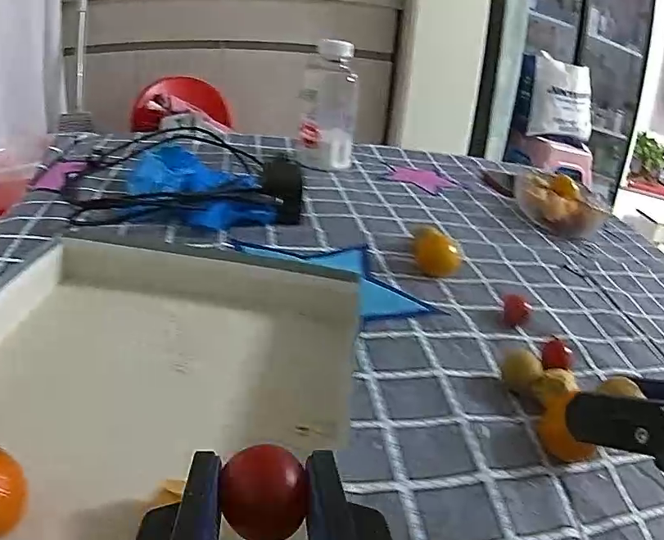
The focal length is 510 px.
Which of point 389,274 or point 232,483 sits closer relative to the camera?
point 232,483

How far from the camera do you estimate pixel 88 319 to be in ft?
0.920

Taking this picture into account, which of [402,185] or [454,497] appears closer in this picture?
[454,497]

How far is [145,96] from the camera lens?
1306 mm

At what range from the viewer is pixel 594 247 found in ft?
1.778

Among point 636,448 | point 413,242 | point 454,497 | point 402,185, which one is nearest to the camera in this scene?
point 636,448

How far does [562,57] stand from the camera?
1950 millimetres

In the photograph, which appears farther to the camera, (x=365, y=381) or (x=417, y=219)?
(x=417, y=219)

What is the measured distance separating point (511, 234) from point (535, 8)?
6.203 feet

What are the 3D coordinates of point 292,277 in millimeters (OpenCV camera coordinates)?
(-24, 5, 310)

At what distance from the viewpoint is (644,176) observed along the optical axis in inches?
96.35

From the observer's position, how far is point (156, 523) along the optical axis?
83 millimetres

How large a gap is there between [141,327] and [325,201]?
0.277 m

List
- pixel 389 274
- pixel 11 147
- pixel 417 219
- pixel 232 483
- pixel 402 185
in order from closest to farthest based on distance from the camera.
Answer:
pixel 232 483, pixel 389 274, pixel 417 219, pixel 402 185, pixel 11 147

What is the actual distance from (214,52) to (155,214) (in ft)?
4.264

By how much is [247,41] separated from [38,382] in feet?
5.057

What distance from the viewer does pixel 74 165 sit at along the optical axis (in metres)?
0.527

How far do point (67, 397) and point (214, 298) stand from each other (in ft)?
0.387

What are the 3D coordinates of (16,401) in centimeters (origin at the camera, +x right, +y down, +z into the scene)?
(-15.8, 6.3, 21.1)

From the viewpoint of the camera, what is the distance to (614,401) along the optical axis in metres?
0.151

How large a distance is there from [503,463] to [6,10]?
146.4cm

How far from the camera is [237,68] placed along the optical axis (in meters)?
1.562

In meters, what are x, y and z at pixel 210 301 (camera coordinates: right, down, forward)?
(-0.077, 0.019, 0.314)
